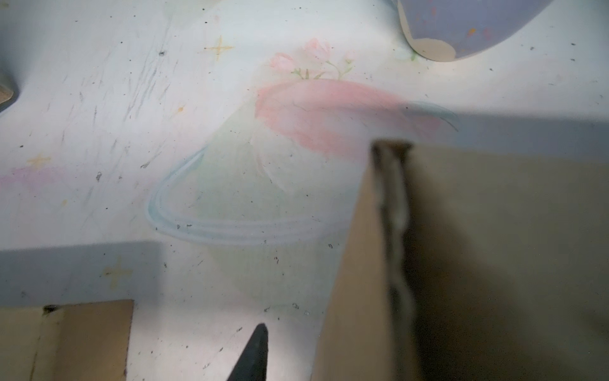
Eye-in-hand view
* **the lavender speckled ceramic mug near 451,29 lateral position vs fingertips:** right 12.0cm
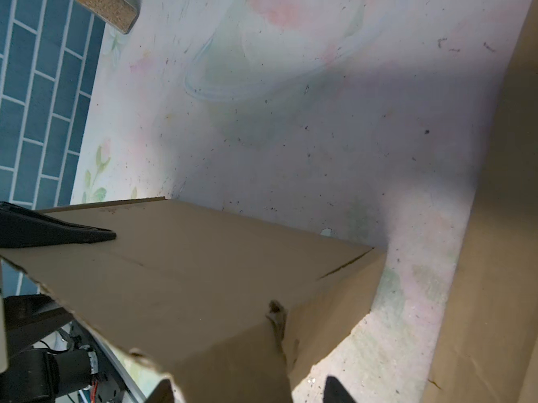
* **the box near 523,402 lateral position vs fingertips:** right 17.6cm
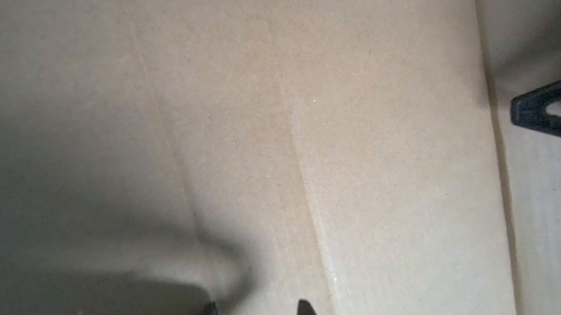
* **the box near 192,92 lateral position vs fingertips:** left 2.1cm
